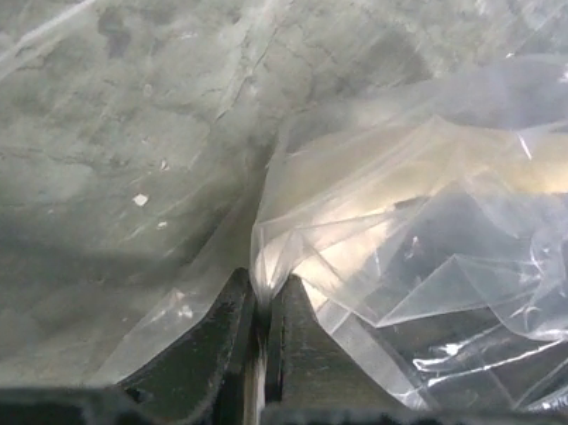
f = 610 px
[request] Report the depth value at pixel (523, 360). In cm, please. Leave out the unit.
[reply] 19.0
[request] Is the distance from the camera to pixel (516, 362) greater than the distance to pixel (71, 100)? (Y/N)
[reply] Y
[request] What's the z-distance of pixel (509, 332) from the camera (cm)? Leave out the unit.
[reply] 18.5
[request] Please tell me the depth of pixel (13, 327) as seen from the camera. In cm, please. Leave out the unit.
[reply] 12.7
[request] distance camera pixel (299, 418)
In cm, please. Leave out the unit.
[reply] 3.3
